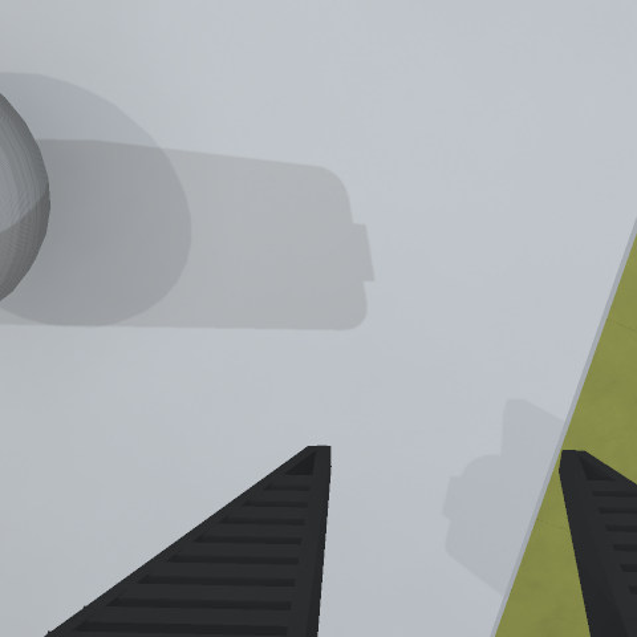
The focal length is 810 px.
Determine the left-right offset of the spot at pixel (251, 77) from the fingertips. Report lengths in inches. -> left by 1.6
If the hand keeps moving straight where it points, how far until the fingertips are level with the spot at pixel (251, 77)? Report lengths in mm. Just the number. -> 75
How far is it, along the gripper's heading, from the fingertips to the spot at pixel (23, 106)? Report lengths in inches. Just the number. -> 2.9
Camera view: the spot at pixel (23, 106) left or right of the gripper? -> left
